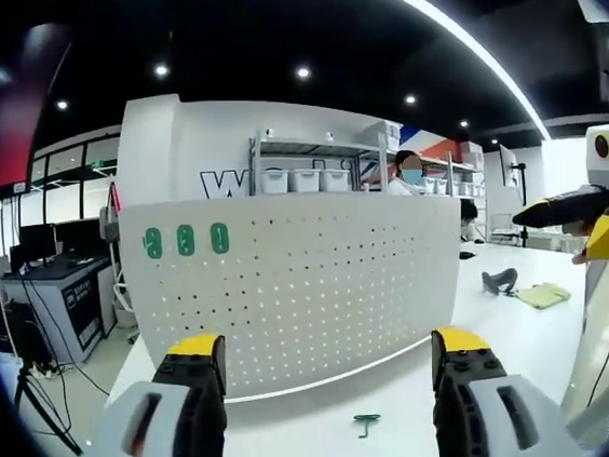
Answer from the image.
| closer: the white perforated mounting plate at (297, 289) or point (354, 101) | the white perforated mounting plate at (297, 289) |
| the person at (408, 172) distance to camera | 164 cm |
| point (228, 132) camera range | 252 cm |
| distance from camera to point (308, 86) | 268 cm |
| depth to point (408, 223) | 43 cm |
| sensor-to-point (406, 126) distance | 347 cm |
| viewer distance to point (457, 253) | 49 cm |
| point (474, 121) z-depth | 315 cm |
